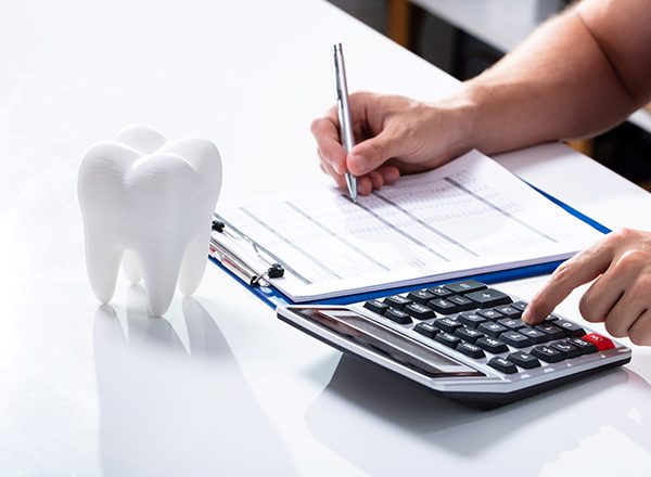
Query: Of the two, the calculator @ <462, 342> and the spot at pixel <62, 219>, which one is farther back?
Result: spot at pixel <62, 219>
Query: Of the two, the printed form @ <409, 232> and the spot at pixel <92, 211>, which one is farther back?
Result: printed form @ <409, 232>
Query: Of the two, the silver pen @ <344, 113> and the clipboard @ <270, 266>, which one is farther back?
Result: silver pen
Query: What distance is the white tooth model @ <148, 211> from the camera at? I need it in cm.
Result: 113.6
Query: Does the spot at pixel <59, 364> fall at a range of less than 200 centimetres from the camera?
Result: Yes
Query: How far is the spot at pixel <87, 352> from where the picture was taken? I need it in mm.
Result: 1141
